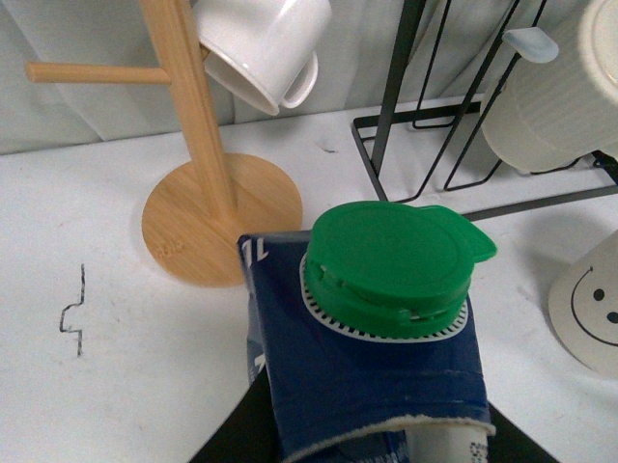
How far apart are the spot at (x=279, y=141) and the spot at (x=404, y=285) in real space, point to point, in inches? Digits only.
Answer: 12.5
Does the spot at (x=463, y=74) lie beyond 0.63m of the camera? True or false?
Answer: False
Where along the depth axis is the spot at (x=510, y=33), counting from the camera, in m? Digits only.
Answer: 0.186
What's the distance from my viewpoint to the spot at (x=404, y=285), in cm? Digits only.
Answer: 6.1
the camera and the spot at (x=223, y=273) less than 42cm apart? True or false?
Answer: True
